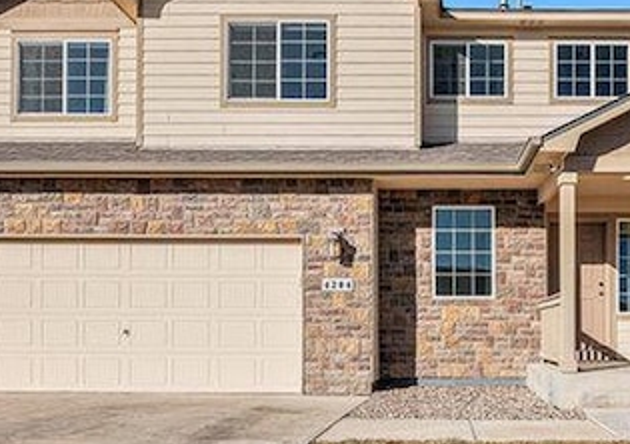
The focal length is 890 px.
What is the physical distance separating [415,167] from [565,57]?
354cm

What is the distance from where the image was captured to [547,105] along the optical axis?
13.4 meters

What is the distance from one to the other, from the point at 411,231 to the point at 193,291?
10.6ft

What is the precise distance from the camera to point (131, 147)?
1361 centimetres

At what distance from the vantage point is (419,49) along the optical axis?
514 inches

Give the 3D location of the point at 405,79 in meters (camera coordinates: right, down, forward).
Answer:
(1.33, -2.11, 13.00)

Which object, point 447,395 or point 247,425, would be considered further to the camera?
point 447,395

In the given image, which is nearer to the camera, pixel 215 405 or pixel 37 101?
pixel 215 405

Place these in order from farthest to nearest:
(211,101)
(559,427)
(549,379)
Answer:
1. (211,101)
2. (549,379)
3. (559,427)

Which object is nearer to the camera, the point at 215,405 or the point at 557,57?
the point at 215,405

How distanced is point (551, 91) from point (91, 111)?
7126 mm

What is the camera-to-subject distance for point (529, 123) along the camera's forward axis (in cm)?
1341

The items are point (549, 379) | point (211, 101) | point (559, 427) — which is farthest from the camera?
point (211, 101)

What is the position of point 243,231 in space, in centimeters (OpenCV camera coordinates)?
(-98, 12, 1250)

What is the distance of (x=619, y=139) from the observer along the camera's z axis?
10.5m

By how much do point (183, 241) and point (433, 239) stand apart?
11.7 ft

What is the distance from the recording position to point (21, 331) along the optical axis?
13.0 metres

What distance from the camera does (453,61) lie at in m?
13.6

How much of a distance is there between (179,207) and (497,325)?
4.84 metres

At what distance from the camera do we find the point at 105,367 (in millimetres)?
12832

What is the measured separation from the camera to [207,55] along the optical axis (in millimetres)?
13272

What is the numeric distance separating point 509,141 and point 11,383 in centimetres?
798

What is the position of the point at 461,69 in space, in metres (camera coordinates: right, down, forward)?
(2.27, -2.38, 13.63)
